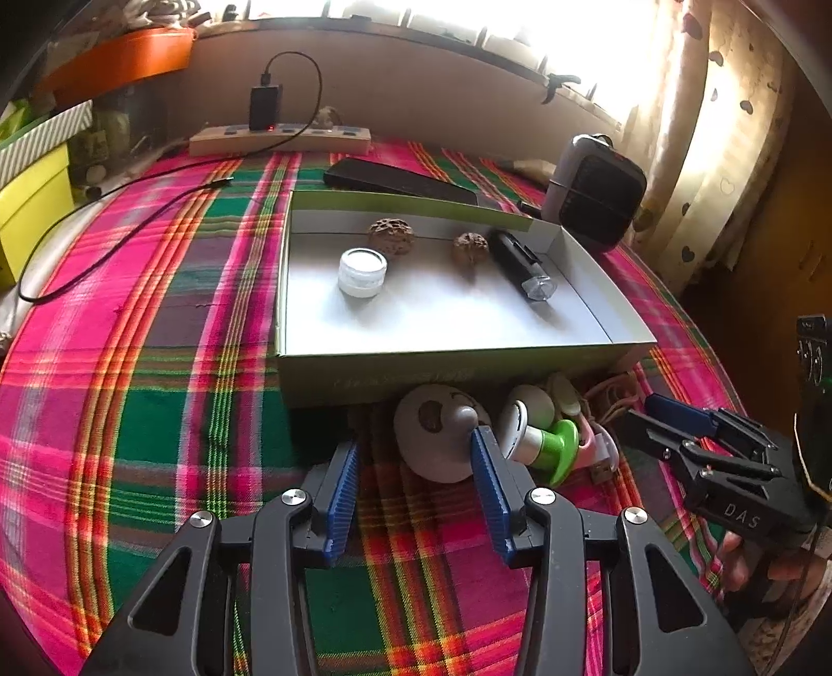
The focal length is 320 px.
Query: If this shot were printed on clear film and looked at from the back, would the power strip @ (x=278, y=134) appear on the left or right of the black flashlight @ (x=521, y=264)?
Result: Right
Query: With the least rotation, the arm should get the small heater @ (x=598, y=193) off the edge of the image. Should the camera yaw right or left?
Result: Left
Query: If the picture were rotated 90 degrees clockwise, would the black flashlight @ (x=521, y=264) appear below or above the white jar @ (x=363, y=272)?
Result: Below
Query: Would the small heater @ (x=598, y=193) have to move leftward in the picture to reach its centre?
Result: Yes
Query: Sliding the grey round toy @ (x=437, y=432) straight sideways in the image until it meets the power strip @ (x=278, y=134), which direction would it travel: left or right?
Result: Left
